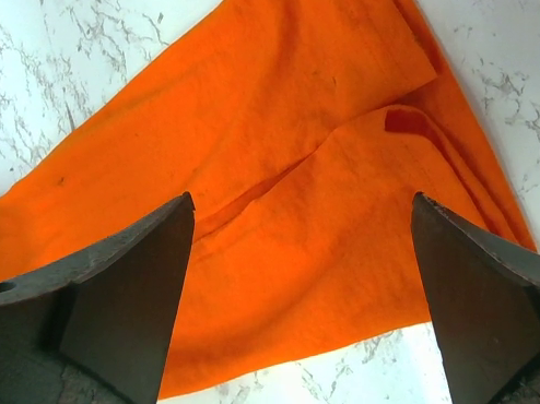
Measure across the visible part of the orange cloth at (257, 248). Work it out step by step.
Real size ≈ 21.7 cm
Opposite edges: (138, 74), (327, 350)
Apparent size = √((327 - 138)² + (350 - 74)²) = 335 px
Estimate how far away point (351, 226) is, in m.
0.225
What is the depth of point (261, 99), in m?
0.247
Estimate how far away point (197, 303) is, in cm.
27.8
